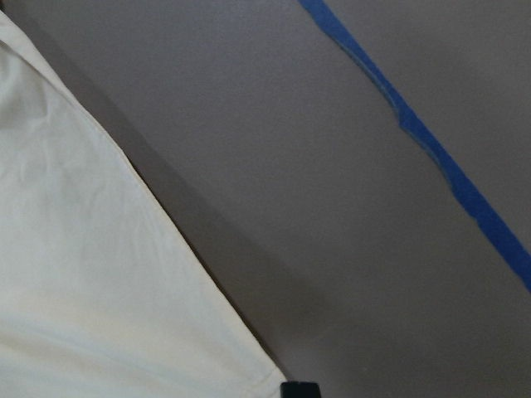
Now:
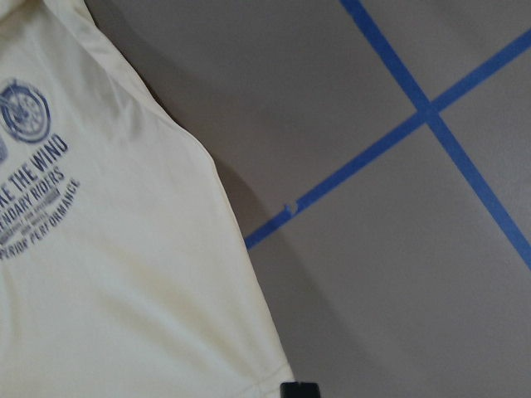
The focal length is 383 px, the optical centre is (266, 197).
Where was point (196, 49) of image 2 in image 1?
[230, 205]
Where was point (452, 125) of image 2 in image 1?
out of view
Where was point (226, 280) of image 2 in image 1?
out of view
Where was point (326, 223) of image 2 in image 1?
out of view
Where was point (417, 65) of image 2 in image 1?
out of view
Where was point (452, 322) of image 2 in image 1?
out of view
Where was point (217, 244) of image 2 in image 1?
out of view
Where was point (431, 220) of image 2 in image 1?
out of view
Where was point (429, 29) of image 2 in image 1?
out of view
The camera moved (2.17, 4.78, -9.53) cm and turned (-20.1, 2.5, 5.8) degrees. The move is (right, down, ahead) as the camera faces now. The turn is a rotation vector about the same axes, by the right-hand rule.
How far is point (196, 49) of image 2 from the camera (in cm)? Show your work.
Same point in image 1: (230, 205)
Lens distortion: small
Corrected for the turn = (230, 205) rotated by (20.1, -2.5, -5.8) degrees = (204, 71)
Parallax in y = 71 - 49 = 22 px
Pixels from centre = 71 - 197 = -126 px
Depth = (focal length × move down - pixels from centre × move ahead) / parallax = (383 × 4.78 - (-126) × (-9.53)) / 22 = (1830.74 - 1200.78) / 22 = 629.96 / 22 = 28.6 cm
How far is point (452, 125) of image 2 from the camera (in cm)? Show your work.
Same point in image 1: out of view, so can't triangulate
Depth ≈ 27.7 cm
